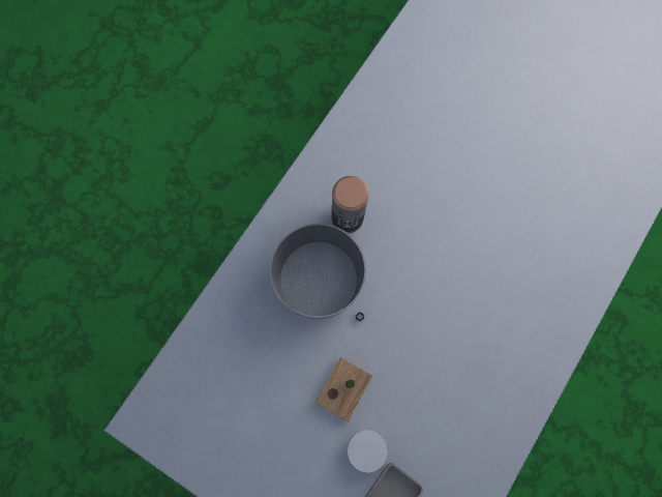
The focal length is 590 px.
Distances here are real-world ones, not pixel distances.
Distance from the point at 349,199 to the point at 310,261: 0.154 meters
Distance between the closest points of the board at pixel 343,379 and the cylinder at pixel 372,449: 0.020 meters
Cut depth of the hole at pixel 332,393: 0.012 meters
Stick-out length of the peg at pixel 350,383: 0.061 meters
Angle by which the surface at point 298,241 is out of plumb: 7°
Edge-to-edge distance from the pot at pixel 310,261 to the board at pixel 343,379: 0.063 meters
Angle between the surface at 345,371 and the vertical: 90°
